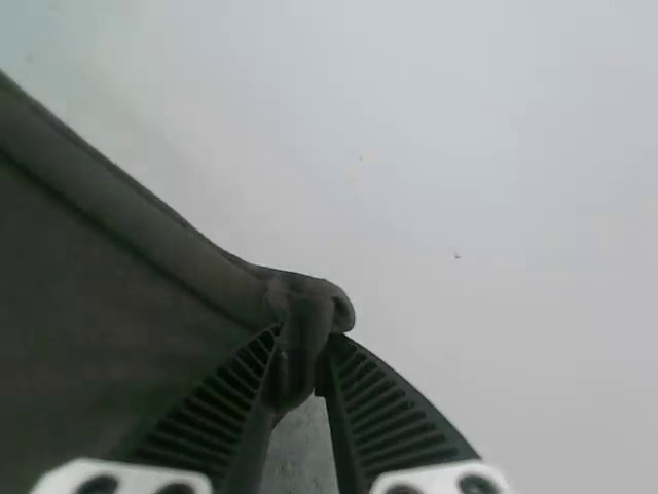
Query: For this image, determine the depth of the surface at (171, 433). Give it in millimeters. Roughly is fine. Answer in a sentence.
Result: In this image, the depth of the surface at (171, 433) is roughly 83 mm.
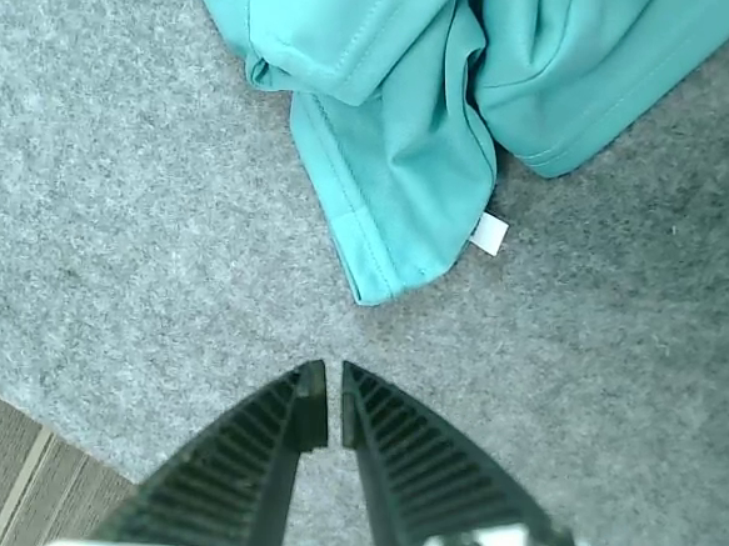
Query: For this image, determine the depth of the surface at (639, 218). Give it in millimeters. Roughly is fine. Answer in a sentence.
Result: In this image, the depth of the surface at (639, 218) is roughly 228 mm.
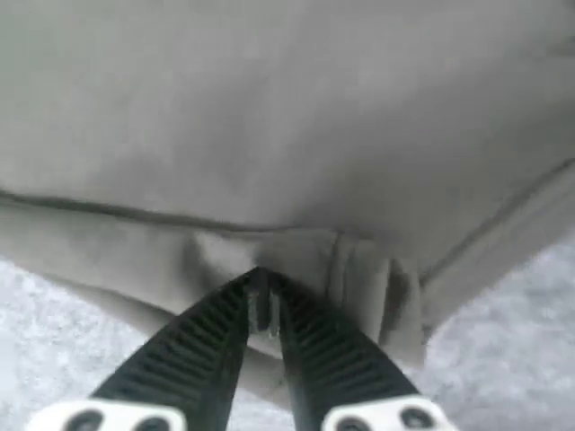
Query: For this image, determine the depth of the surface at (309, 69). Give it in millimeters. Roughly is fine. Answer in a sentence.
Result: In this image, the depth of the surface at (309, 69) is roughly 97 mm.
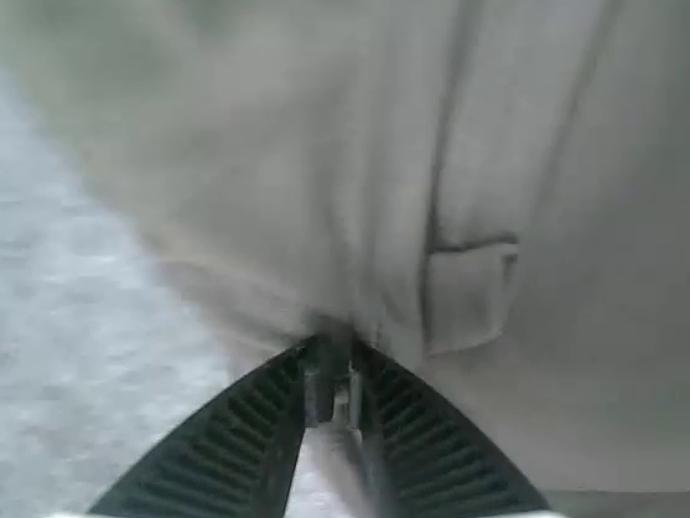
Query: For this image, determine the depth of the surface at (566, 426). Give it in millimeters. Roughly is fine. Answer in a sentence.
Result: In this image, the depth of the surface at (566, 426) is roughly 146 mm.
